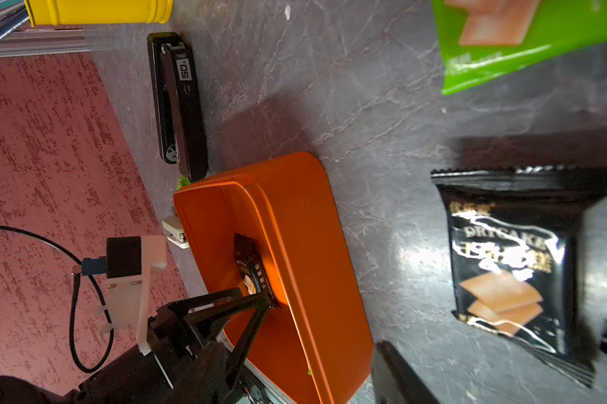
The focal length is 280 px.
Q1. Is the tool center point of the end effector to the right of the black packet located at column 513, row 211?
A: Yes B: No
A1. B

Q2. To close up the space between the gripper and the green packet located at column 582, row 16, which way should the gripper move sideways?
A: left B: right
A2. B

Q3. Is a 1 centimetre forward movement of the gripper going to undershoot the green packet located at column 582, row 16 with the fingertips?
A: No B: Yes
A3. B

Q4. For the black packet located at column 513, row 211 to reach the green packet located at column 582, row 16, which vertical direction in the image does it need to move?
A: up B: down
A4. A

